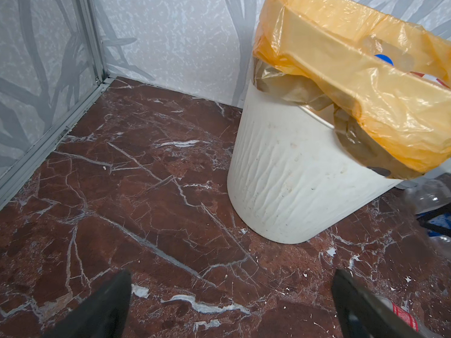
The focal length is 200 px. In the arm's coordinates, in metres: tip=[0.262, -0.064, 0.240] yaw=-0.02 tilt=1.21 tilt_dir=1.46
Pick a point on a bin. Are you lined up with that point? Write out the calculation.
Bin: pixel (286, 181)
Spot straight below the gripper: (184, 335)
Offset right in the image: about 0.092 m
Offset up in the image: about 0.131 m
Image right, in the arm's axes = (cos(yaw), sin(yaw)) = (cos(-0.02), sin(-0.02)) = (1.000, -0.020)
Image up, in the arm's axes = (-sin(yaw), cos(yaw)) = (0.020, 1.000)
Move = offset right * image right + offset up * image up = 0.092 * (1.000, -0.020) + 0.131 * (0.020, 1.000) = (0.095, 0.129) m
New position = tip + move = (0.262, -0.064) + (0.095, 0.129) = (0.357, 0.065) m
Distance to move = sqrt(0.095^2 + 0.129^2) = 0.160 m
Lined up (within 0.02 m)? 0.160 >= 0.02, so no
